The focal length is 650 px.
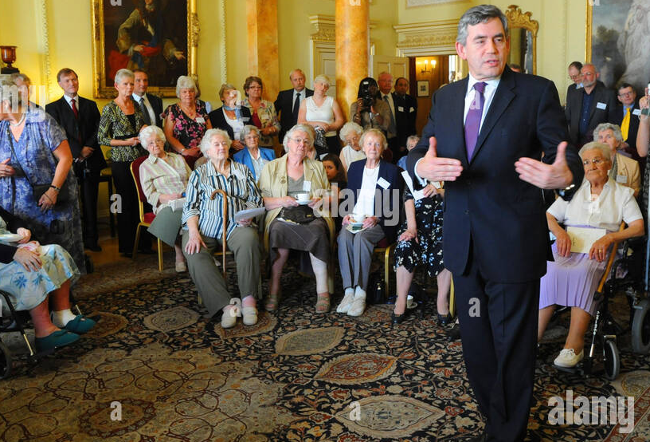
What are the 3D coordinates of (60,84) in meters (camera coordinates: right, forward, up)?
(-3.02, 7.65, 1.55)

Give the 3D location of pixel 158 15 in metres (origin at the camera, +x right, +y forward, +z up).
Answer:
(-2.31, 9.27, 2.85)

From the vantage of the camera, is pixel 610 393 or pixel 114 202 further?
pixel 114 202

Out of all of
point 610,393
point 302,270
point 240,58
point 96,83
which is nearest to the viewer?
point 610,393

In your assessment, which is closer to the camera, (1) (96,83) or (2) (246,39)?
(1) (96,83)

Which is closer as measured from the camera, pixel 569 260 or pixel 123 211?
pixel 569 260

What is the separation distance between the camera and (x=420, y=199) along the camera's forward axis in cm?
503

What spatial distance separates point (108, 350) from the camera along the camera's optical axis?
4382 mm

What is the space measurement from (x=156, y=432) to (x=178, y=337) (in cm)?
139

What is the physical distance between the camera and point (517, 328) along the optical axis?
250cm

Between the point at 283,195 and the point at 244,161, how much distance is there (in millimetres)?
769

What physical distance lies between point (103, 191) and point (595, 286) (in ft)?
23.1

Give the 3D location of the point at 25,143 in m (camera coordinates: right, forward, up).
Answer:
(-2.27, 5.07, 0.58)

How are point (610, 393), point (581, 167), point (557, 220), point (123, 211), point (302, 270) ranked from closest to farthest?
1. point (581, 167)
2. point (610, 393)
3. point (557, 220)
4. point (302, 270)
5. point (123, 211)

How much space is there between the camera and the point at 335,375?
3925 mm

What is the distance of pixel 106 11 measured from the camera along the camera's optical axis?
8803 millimetres

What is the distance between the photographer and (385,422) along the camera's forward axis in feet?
10.8

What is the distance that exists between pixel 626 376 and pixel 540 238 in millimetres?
1844

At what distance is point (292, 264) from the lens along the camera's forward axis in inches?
267

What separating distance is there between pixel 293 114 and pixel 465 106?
6.53 meters

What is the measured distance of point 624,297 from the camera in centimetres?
561

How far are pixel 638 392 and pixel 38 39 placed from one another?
779 cm

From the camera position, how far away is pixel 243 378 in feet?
12.8
